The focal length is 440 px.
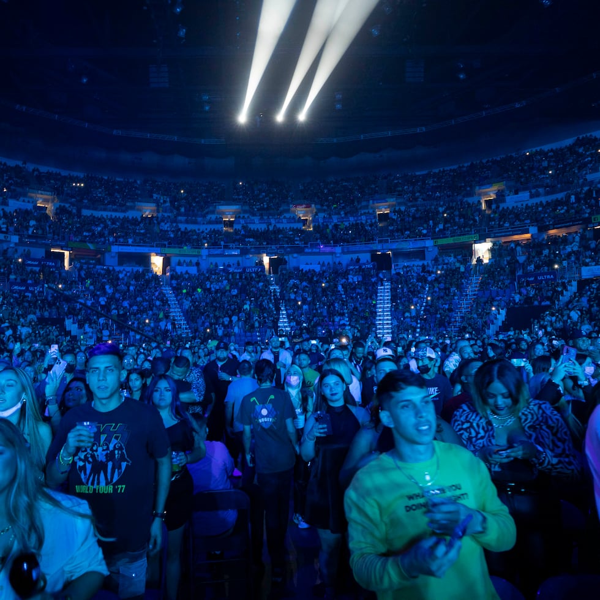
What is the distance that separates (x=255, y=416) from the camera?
4449 mm

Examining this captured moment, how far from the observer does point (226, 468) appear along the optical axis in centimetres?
430

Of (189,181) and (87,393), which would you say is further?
(189,181)

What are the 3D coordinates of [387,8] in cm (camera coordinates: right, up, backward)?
(398, 1330, -1995)

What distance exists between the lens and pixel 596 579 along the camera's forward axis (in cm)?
195

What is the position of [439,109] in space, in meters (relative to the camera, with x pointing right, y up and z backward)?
(10.75, 14.65, -33.56)

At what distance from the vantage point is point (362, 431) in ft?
9.46

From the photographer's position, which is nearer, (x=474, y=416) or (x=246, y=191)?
(x=474, y=416)

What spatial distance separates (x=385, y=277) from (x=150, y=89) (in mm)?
19868

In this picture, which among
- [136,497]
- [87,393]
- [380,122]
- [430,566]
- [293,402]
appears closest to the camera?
[430,566]

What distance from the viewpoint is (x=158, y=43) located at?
22.3 metres

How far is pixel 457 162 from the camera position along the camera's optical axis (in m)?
36.7

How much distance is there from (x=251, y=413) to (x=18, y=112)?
35534mm

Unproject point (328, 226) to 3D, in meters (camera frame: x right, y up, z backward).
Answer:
(2.34, 6.05, -35.84)

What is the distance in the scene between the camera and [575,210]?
26703mm

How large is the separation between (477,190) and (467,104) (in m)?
6.36

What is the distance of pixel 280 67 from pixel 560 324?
2111 cm

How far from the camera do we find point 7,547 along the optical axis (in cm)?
156

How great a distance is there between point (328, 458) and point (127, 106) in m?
34.8

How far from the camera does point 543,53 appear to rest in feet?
78.2

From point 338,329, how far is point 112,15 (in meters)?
20.5

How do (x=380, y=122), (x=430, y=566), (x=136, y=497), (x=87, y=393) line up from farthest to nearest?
1. (x=380, y=122)
2. (x=87, y=393)
3. (x=136, y=497)
4. (x=430, y=566)

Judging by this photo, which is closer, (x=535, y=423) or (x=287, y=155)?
(x=535, y=423)
